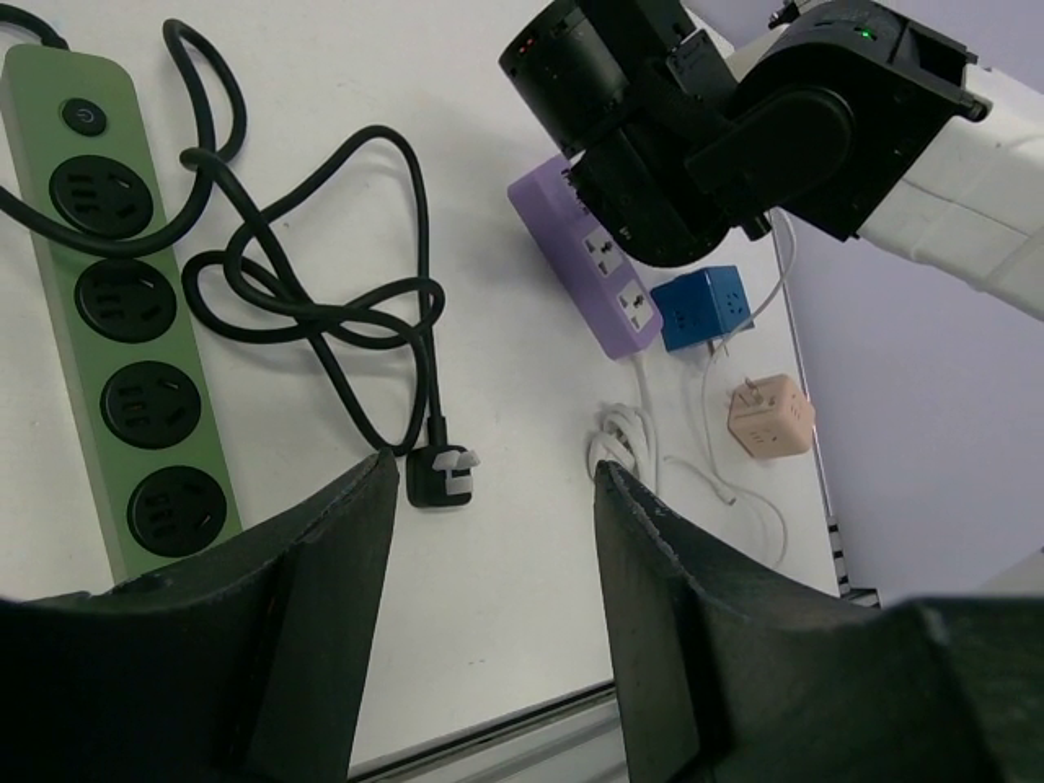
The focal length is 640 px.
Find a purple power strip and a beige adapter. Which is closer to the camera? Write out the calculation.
Purple power strip: at (592, 268), depth ≈ 46.9 cm
Beige adapter: at (774, 415), depth ≈ 57.3 cm
Depths: 46.9 < 57.3
Closer to the camera: purple power strip
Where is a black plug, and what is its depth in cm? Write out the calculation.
Position in the image: (441, 468)
Edge pixels: (442, 418), (442, 506)
Span in pixels = 506 − 418 = 88 px
Physical span ≈ 5.2 cm
Distance from the camera = focal length × physical span / span in pixels = 640 × 5.2 / 88 = 37.8 cm
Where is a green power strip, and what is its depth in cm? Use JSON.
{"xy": [160, 485], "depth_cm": 25.4}
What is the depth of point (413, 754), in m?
0.33
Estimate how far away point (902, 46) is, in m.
0.22
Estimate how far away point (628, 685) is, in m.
0.10
